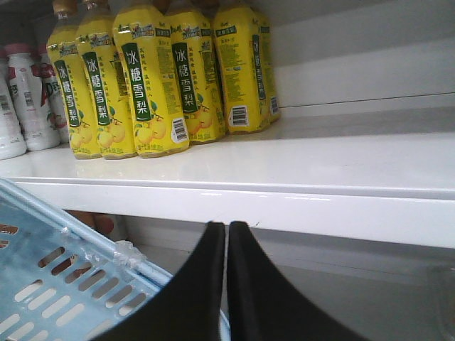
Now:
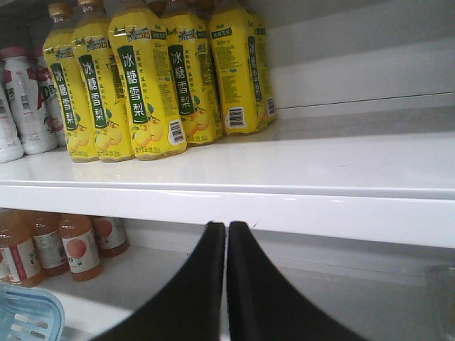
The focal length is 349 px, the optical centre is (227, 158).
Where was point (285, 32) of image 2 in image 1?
[289, 31]
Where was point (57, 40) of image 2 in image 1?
[61, 36]
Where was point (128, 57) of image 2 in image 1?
[132, 54]
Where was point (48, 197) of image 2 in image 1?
[51, 193]
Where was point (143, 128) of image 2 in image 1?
[147, 126]
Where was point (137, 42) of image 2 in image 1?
[141, 39]
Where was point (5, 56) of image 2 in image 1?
[9, 52]
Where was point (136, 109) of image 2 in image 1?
[139, 106]
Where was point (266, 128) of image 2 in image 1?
[269, 127]
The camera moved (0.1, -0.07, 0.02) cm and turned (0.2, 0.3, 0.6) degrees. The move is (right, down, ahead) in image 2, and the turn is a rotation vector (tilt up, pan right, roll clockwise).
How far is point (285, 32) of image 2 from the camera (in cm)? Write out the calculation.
Same point in image 1: (289, 31)
Lens distortion: small
Without the rotation = (289, 31) rotated by (-0.2, -0.3, -0.6) degrees = (286, 32)
Disparity in x = 286 − 285 = 1 px, too small to triangulate
Estimated depth ≈ 57.5 cm
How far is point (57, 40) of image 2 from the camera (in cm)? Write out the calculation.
Same point in image 1: (61, 36)
Lens distortion: small
Without the rotation = (61, 36) rotated by (-0.2, -0.3, -0.6) degrees = (58, 39)
Disparity in x = 58 − 57 = 1 px, too small to triangulate
Estimated depth ≈ 47.6 cm
